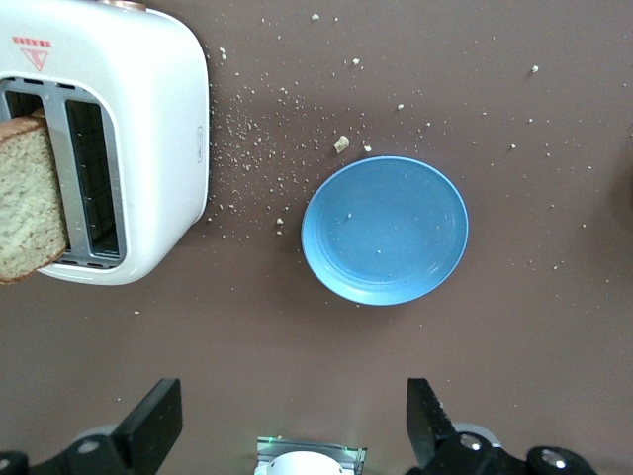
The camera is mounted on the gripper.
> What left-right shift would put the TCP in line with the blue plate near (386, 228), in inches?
Right 4 in
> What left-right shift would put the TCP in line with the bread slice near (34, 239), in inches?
Left 8 in
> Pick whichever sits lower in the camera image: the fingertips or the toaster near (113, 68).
The fingertips
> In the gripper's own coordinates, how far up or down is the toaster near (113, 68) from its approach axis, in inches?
Up 7 in
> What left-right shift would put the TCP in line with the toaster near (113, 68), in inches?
Left 5 in
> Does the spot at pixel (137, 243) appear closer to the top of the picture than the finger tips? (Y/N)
Y
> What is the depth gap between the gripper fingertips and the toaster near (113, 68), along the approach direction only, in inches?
Roughly 4 in
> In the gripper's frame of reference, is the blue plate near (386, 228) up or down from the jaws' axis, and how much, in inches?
Up 2 in
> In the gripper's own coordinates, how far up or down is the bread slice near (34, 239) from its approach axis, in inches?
Up 2 in
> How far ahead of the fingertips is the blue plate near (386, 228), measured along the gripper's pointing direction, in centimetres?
Roughly 32 cm
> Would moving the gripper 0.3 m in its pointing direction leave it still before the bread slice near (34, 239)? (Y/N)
N
